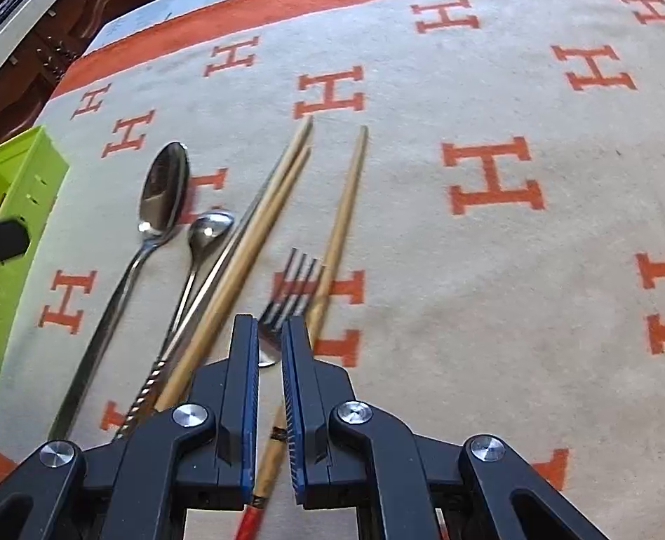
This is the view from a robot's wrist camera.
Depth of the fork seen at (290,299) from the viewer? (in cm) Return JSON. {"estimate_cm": 20.2}
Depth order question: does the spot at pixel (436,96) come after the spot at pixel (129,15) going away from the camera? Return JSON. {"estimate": false}
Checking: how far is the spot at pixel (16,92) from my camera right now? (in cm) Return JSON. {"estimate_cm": 48.0}
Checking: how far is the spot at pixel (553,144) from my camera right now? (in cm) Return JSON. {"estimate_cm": 19.6}
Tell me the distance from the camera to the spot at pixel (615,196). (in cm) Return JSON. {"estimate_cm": 17.4}
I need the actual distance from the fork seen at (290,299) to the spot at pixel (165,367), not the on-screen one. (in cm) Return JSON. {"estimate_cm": 7.1}
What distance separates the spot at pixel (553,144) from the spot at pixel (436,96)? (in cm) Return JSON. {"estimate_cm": 7.6}
